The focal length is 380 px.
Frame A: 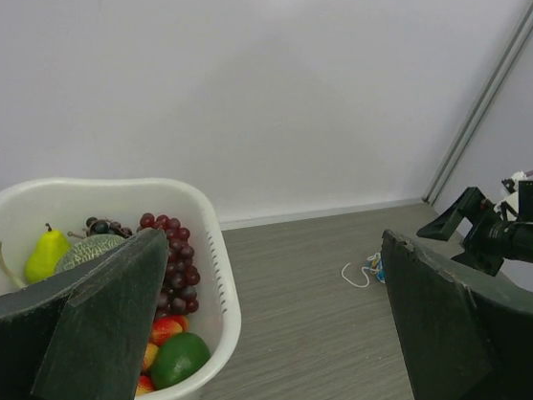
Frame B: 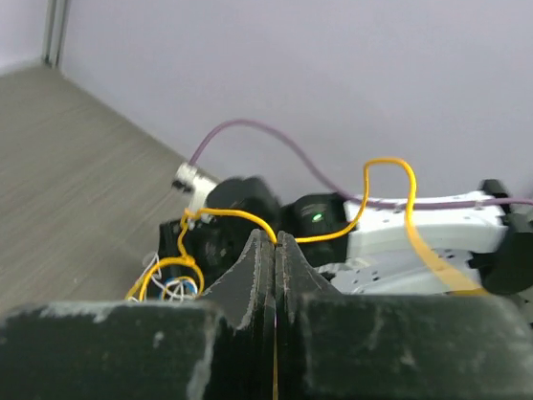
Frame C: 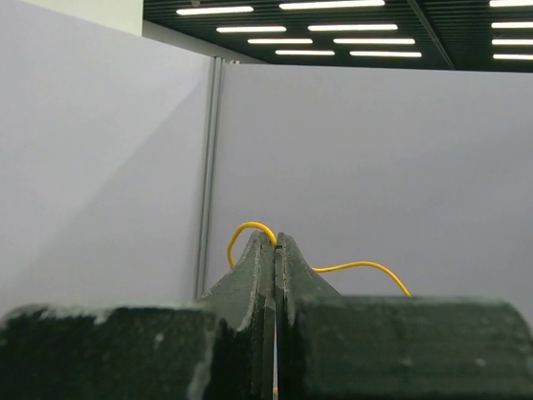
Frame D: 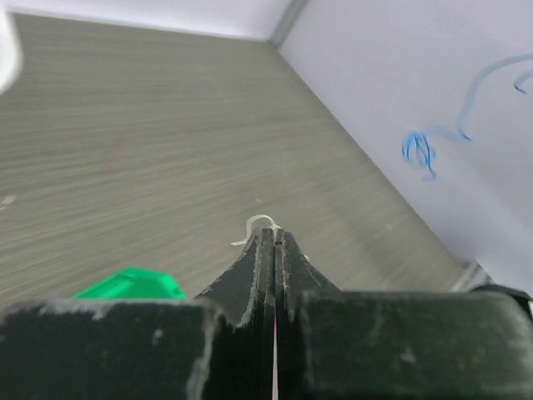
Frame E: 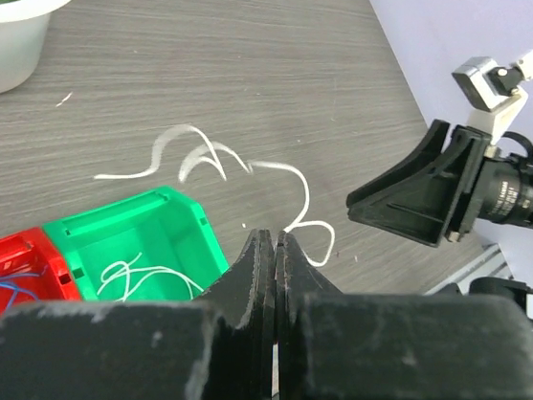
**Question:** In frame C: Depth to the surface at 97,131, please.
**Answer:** Roughly 84.8 cm.

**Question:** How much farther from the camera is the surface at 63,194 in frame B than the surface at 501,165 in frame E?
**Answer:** 33.4 cm.

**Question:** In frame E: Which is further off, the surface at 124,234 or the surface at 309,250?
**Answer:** The surface at 309,250.

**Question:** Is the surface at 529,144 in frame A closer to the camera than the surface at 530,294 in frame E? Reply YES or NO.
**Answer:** NO.

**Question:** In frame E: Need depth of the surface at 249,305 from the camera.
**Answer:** Roughly 7.6 cm.

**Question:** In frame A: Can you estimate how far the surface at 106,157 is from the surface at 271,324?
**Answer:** Roughly 37.0 cm.

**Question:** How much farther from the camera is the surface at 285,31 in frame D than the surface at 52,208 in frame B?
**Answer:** 35.0 cm.

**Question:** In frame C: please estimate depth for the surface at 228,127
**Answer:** Roughly 112.1 cm.

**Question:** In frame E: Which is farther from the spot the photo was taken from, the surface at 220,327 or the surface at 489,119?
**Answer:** The surface at 489,119.

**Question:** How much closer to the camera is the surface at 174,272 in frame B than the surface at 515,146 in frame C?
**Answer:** 28.3 cm.

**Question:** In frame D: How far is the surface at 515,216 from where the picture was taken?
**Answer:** Roughly 70.9 cm.

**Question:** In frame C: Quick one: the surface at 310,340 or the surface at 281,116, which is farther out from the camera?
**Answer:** The surface at 281,116.

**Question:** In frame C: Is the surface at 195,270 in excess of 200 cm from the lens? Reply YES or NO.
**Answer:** NO.

